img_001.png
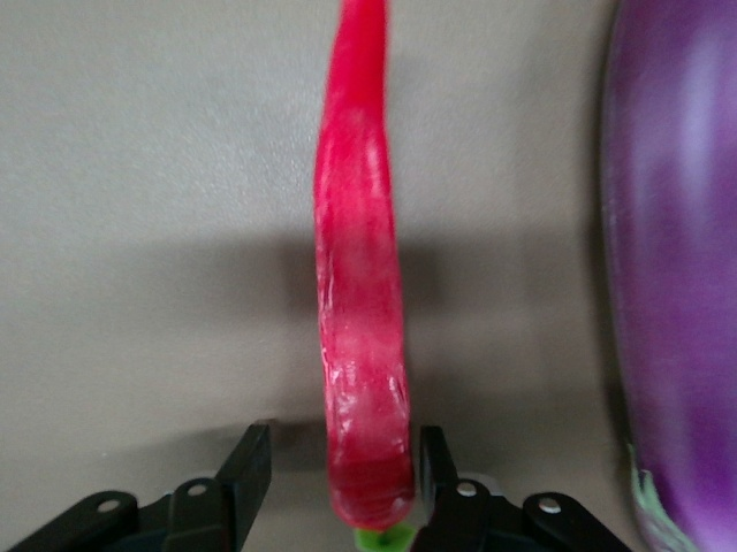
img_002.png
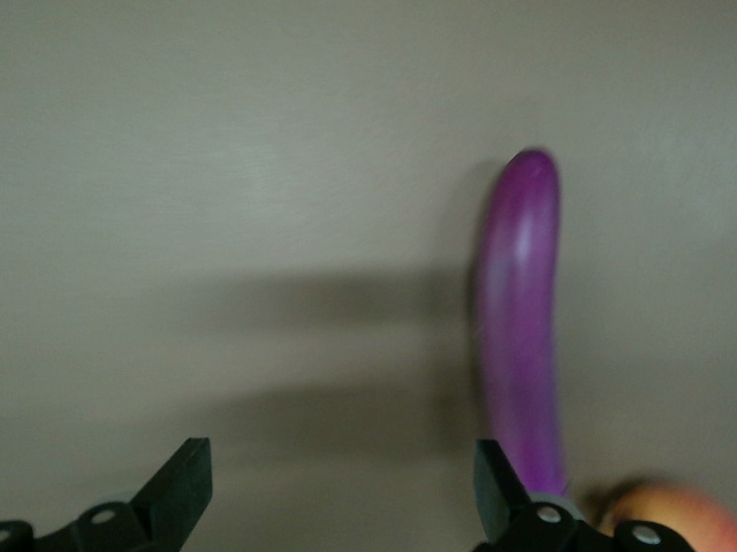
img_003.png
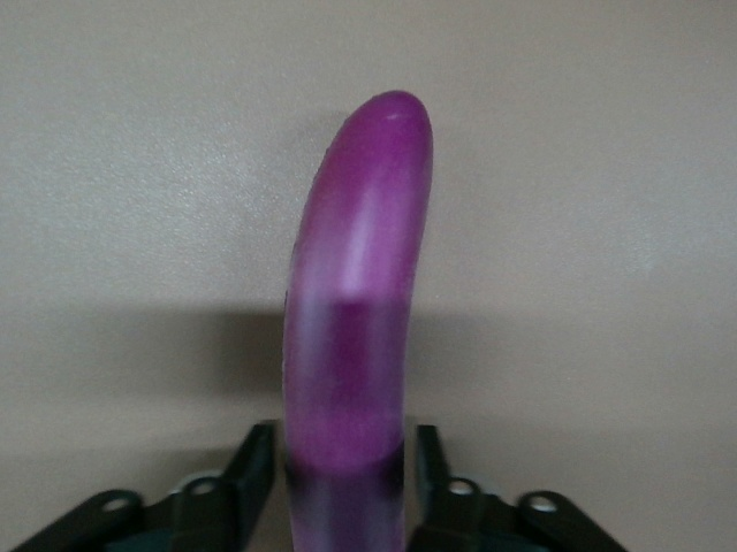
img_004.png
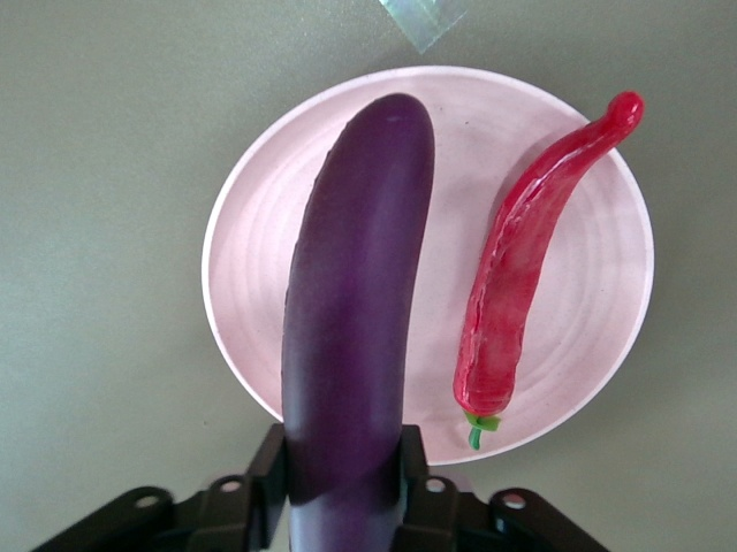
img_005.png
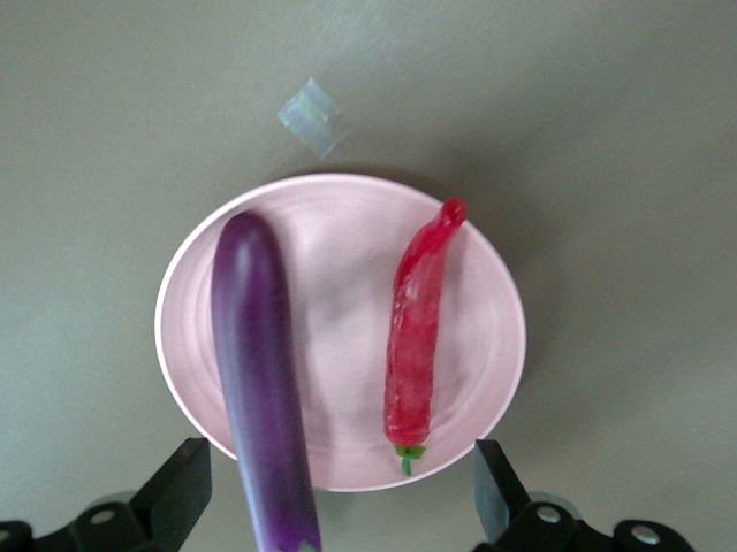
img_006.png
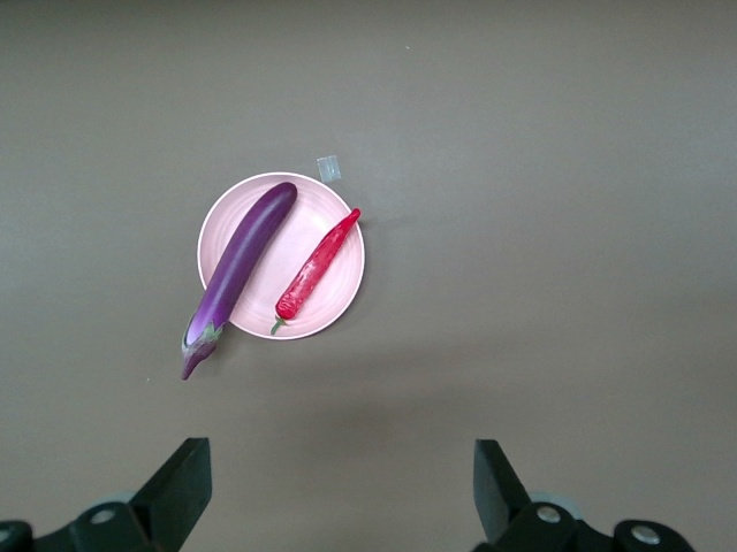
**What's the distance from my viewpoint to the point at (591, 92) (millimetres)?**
Estimated at 534 mm.

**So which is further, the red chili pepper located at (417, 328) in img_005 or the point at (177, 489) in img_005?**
The red chili pepper located at (417, 328) in img_005 sits farther back.

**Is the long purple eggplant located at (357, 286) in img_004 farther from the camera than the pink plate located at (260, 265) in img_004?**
No.

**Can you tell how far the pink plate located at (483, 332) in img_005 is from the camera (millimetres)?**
Somewhere near 247 mm.

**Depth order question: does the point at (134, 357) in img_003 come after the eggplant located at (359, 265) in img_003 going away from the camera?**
Yes.

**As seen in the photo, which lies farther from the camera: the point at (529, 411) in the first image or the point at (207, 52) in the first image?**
Probably the point at (529, 411) in the first image.

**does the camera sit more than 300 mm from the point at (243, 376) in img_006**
Yes.

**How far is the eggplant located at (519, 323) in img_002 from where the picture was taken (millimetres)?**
Around 222 mm.

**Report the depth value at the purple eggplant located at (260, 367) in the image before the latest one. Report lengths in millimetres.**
About 216 mm.

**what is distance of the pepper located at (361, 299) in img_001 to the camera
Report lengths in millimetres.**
Somewhere near 129 mm.

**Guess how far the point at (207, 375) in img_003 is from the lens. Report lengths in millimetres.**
154 mm.

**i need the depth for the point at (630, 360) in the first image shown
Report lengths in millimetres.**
About 147 mm from the camera.

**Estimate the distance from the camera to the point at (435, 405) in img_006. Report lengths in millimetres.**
Around 558 mm.

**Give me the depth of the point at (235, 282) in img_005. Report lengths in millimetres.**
The camera is 203 mm from the point at (235, 282) in img_005.

